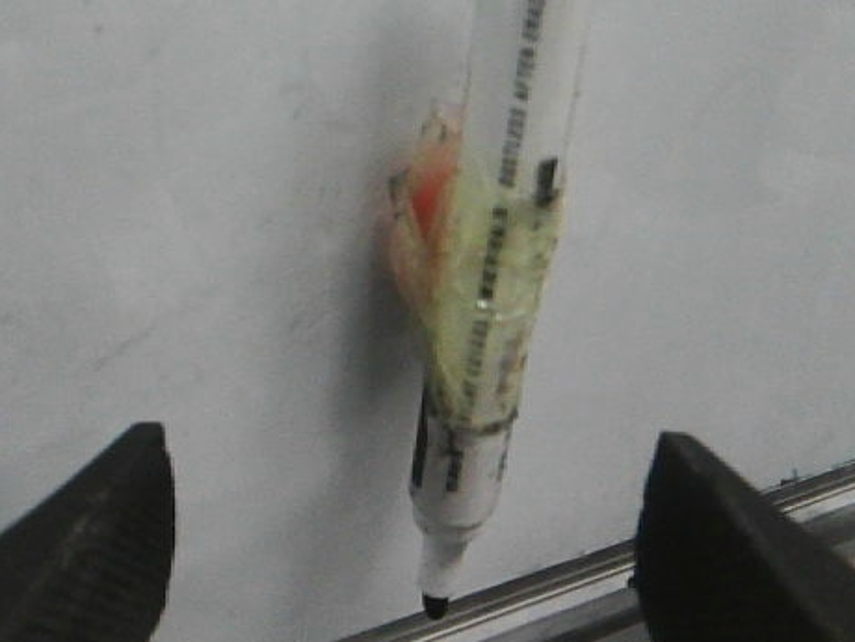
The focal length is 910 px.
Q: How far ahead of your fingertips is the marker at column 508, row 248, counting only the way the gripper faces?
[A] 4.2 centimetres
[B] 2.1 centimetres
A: [B]
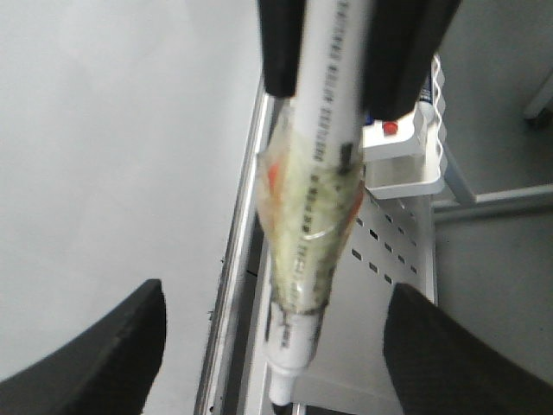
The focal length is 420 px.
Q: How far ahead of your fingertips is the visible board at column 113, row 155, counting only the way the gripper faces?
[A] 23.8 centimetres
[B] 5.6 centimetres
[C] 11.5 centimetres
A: [C]
